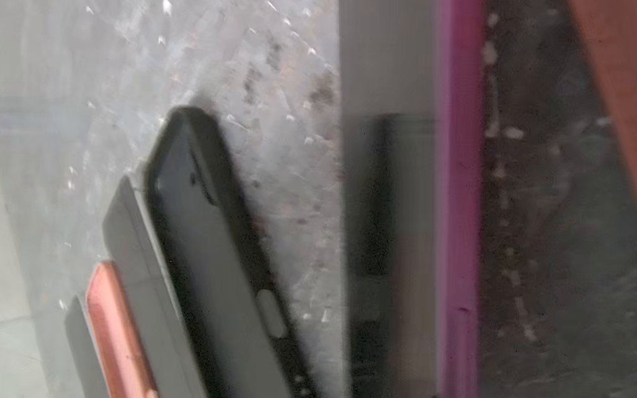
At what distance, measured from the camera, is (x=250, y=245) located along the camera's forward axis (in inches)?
7.34

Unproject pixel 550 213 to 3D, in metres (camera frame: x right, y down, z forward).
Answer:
(0.055, 0.003, 0.090)

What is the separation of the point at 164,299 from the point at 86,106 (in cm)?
16.6

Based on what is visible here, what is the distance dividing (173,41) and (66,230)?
252 millimetres

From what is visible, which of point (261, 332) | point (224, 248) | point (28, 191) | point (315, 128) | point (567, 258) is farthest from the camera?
point (28, 191)

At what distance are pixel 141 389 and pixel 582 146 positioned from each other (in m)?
0.284

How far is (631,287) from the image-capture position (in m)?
0.077

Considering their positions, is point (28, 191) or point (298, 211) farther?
point (28, 191)

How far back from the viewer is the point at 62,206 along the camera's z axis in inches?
16.61

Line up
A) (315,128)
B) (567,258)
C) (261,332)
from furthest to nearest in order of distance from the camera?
1. (261,332)
2. (315,128)
3. (567,258)

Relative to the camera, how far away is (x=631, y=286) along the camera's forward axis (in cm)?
7.7

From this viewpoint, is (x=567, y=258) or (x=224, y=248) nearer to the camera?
(x=567, y=258)

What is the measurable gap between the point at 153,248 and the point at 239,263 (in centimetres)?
8.5

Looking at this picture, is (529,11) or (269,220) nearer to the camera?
(529,11)

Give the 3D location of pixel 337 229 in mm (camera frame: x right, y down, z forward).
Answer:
(8, 10, 150)

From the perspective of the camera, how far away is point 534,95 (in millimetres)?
91

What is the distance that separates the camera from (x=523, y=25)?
0.092m

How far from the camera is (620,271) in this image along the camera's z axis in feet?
0.258

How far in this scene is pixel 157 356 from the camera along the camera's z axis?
27.0 centimetres

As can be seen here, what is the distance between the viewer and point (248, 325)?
0.646 ft

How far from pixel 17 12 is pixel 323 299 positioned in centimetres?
46.1

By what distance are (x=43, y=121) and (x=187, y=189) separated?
11.06 inches

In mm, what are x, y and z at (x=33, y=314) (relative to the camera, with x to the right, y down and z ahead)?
(-316, 126, 571)
